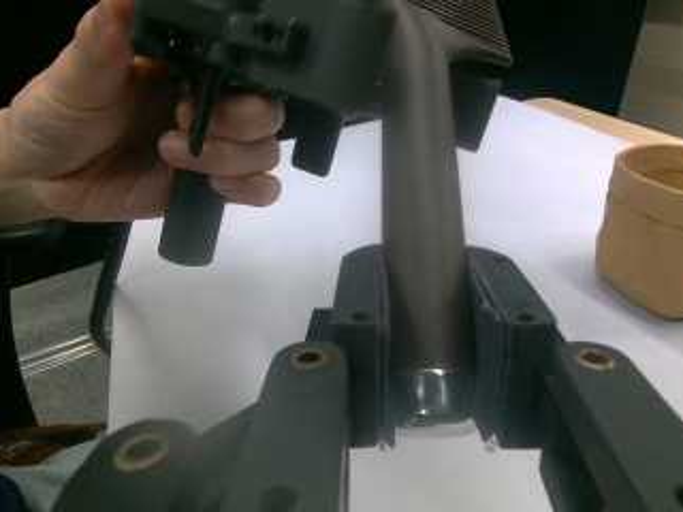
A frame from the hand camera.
[request] Using depth, how far is point column 502, row 470 from point column 13, row 146? [centimetres]
[reply] 26.0 centimeters
[request] Distance between point column 282, row 336 and point column 363, row 167 please
[centimetres]
[reply] 24.8 centimeters
[request] Could you estimate how far point column 13, row 146 is from the camera? [centimetres]
[reply] 22.0 centimeters
[request] For this image, determine the depth of point column 363, row 167. [centimetres]
[reply] 48.2 centimeters
